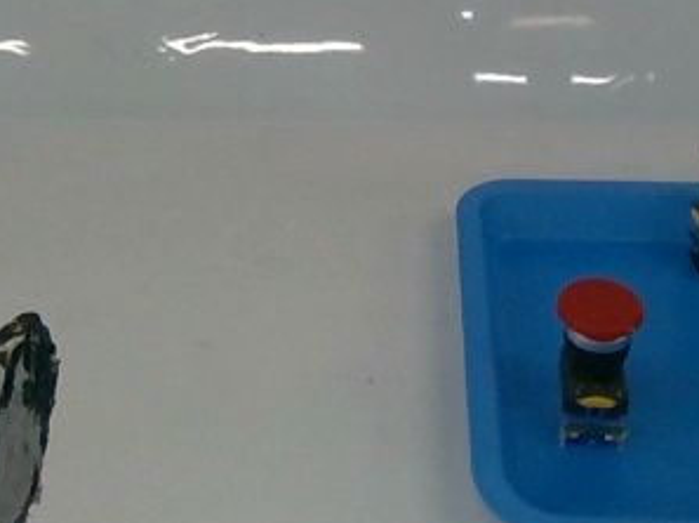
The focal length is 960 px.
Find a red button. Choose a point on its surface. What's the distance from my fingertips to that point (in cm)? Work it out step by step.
Where the fingertips would meet: pixel (452, 347), depth ≈ 10.0 cm
Red button: pixel (598, 309), depth ≈ 41.3 cm
Forward = object depth - fingertip depth = 41.3 - 10.0 = 31.3 cm
Right of the fingertips ≈ 9.1 cm
Down from the fingertips ≈ 5.5 cm
Straight-line distance = √(forward² + right² + down²) = √(31.3² + 9.1² + 5.5²) = 33.1 cm
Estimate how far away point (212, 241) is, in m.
0.595
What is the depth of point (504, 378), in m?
0.478
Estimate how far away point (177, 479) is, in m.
0.434
